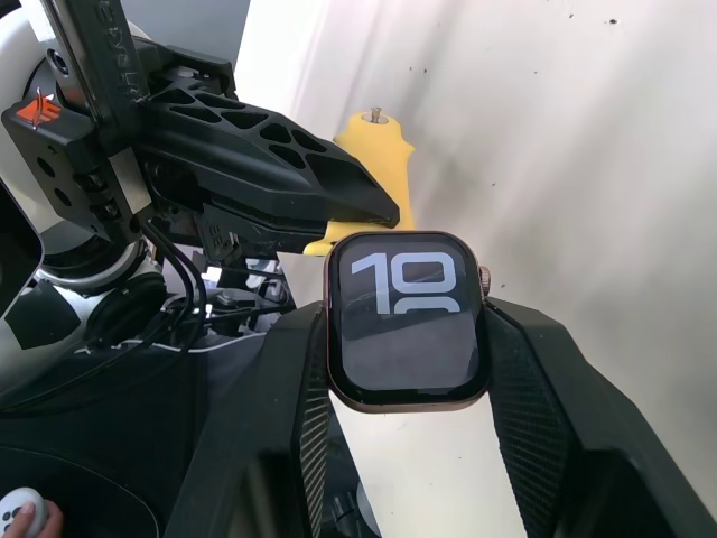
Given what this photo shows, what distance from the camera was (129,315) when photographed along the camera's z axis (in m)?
0.314

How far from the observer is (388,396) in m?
0.087

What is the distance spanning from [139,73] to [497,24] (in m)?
0.119

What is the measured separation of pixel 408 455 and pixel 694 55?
0.151 meters

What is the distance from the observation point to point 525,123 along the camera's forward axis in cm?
13.7

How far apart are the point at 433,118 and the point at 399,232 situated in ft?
0.320

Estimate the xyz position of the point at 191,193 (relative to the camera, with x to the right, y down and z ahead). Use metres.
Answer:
(-0.048, -0.021, 0.123)

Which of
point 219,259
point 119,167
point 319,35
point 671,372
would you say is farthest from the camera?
point 319,35

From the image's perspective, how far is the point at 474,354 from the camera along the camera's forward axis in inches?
3.55

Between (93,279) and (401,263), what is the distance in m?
0.257

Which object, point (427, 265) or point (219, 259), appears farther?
point (219, 259)

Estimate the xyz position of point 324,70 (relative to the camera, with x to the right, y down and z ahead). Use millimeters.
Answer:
(-26, -137, 300)

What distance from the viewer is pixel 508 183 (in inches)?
5.52

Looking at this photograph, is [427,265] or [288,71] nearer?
[427,265]

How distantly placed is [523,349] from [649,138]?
67 mm

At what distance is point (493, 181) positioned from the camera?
0.146m

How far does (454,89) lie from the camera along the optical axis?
0.170m

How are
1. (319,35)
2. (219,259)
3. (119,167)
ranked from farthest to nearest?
(319,35) → (219,259) → (119,167)

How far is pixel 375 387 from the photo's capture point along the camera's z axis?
8.7 cm

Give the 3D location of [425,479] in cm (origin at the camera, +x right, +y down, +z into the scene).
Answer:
(2.3, 7.6, 15.9)

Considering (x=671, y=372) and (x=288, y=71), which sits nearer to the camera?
(x=671, y=372)

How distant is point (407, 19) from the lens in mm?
208

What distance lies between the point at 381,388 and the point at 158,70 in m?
0.118
